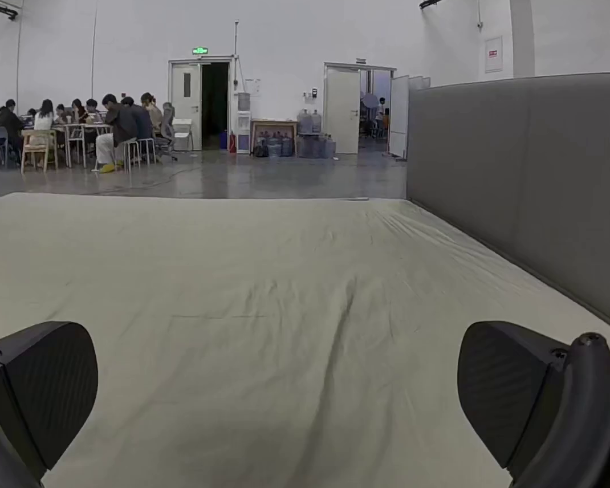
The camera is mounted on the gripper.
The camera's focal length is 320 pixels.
more distant: the spot at pixel column 337, row 167 or the spot at pixel column 297, row 318 - The spot at pixel column 337, row 167.
the spot at pixel column 332, row 112 camera depth - 7.05 m.
distance from camera to the spot at pixel column 94, row 304 - 0.56 m.
camera depth of the spot at pixel column 346, row 121 - 7.18 m.
